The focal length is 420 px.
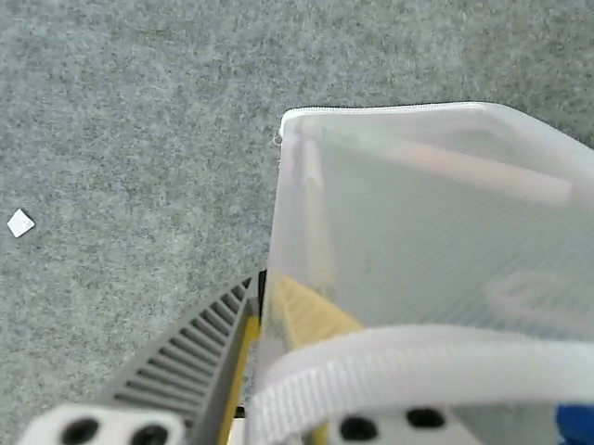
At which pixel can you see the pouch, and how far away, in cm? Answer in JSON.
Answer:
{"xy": [419, 249], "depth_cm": 17.9}

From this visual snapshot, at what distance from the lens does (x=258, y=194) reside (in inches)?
10.14

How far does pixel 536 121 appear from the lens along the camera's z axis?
0.251m

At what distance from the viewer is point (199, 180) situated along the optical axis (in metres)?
0.255

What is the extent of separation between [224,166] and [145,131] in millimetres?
50

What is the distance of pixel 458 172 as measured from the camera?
0.653 ft

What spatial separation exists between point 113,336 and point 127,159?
0.110m

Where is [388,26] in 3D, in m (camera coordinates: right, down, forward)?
(0.060, -0.112, 0.249)

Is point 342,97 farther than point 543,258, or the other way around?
point 342,97

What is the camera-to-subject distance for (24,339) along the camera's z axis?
262 millimetres

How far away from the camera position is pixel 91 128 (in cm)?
24.9

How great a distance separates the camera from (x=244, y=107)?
0.823 ft

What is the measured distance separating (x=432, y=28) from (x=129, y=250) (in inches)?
8.83

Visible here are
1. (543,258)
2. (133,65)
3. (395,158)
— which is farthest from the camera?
(133,65)

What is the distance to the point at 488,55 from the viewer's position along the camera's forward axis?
25.4cm

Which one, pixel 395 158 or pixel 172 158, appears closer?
pixel 395 158

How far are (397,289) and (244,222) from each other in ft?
0.382

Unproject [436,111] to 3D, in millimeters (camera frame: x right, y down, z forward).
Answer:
(81, -57, 228)
